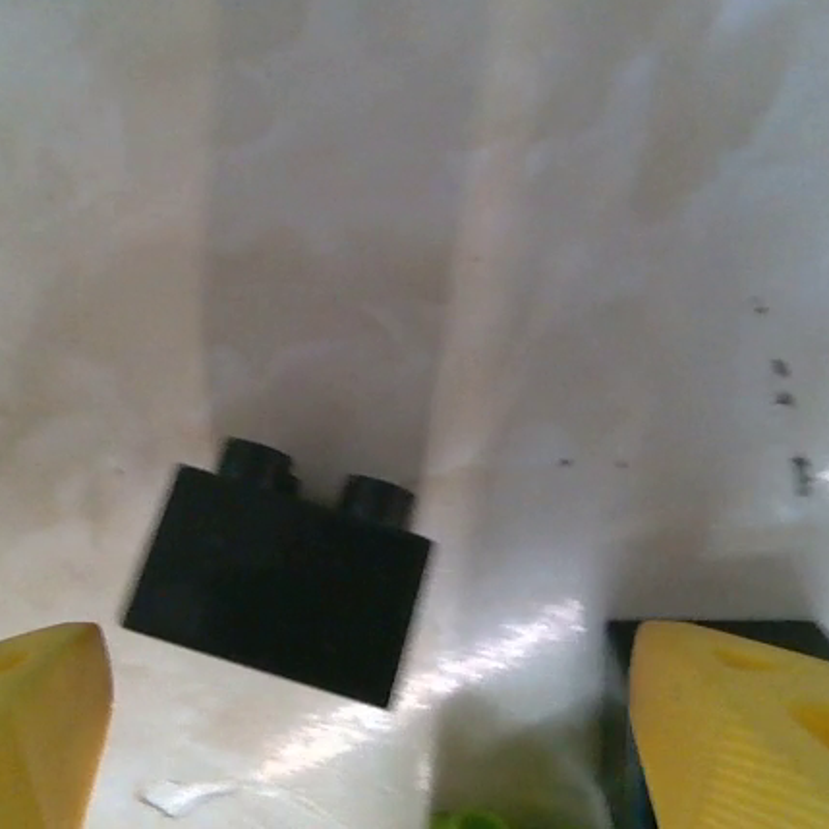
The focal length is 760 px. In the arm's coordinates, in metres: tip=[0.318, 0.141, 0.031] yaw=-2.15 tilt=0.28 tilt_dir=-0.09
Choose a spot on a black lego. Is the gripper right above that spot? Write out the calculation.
Black lego: pixel (277, 578)
Going straight down, the gripper lands at: (372, 660)
Gap right in the image: about -0.009 m
Gap up in the image: about 0.014 m
Image right, in the arm's axes = (cos(yaw), sin(yaw)) = (cos(-2.15), sin(-2.15)) = (-0.547, -0.837)
Image up, in the arm's axes = (-sin(yaw), cos(yaw)) = (0.837, -0.547)
Move = gap right * image right + gap up * image up = -0.009 * (-0.547, -0.837) + 0.014 * (0.837, -0.547) = (0.017, 0.000) m
New position = tip + move = (0.318, 0.141) + (0.017, 0.000) = (0.335, 0.141) m
Length of the move = sqrt(0.017^2 + 0.000^2) = 0.017 m
Lined up (within 0.02 m)? 0.017 < 0.02, so yes
